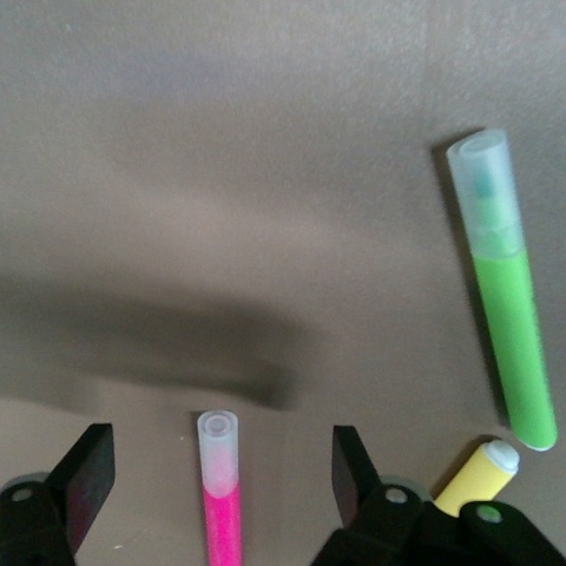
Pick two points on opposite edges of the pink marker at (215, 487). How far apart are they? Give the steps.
Physical size ≈ 1.5 cm
Endpoints: (202, 488), (238, 487)
Apparent size = √((238 - 202)² + (488 - 487)²) = 36 px
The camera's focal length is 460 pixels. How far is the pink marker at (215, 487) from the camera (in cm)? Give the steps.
Distance from the camera = focal length × physical size / apparent size = 460 × 1.5 / 36 = 19.2 cm
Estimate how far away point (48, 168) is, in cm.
12.9
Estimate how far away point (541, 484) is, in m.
0.207
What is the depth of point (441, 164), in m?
0.131
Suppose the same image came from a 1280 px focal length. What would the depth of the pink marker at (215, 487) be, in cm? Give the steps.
Distance from the camera = focal length × physical size / apparent size = 1280 × 1.5 / 36 = 53.3 cm
